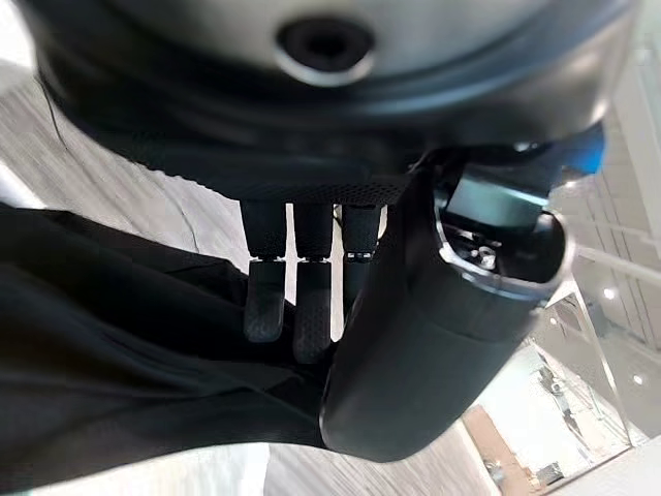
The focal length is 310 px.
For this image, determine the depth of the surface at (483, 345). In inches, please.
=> Roughly 2.6 in.
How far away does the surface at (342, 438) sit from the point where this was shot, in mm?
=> Roughly 89 mm.
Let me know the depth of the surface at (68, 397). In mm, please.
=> Roughly 121 mm.
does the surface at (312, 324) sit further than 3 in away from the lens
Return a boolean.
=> True
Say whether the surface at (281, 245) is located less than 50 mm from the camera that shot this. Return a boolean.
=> False
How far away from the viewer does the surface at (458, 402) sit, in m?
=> Roughly 0.074 m.
